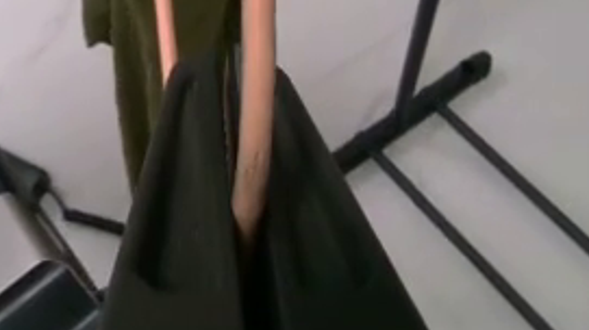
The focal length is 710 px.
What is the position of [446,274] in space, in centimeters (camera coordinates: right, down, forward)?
(22.1, 16.2, 114.3)

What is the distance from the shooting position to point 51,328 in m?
0.378

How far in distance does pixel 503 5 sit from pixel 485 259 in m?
0.496

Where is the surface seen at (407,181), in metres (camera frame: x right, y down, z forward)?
(0.175, 0.023, 1.200)

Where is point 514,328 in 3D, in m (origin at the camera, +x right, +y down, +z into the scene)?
(0.307, 0.232, 1.112)

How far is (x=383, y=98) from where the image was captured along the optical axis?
1.273 m

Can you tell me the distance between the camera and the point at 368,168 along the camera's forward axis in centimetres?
121.2

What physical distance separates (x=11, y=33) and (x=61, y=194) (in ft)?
1.230

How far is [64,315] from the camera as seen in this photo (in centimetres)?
38.2

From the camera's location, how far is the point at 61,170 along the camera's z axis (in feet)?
3.901

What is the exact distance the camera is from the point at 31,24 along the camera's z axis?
132.0 cm

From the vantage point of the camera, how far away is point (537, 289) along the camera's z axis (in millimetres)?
1137

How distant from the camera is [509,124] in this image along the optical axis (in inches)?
49.45

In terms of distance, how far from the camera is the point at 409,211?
3.883 feet
